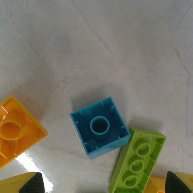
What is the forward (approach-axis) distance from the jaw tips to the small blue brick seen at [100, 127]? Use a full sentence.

Looking down the gripper's axis, the fingertips are behind the small blue brick seen at [100, 127] by 4.5 cm.

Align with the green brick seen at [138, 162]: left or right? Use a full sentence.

Relative to the gripper, the green brick seen at [138, 162] is on the right.

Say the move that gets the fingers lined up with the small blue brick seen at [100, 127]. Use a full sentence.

To point right at the small blue brick seen at [100, 127], I need to shift 0.3 cm to the left and 0.5 cm up.

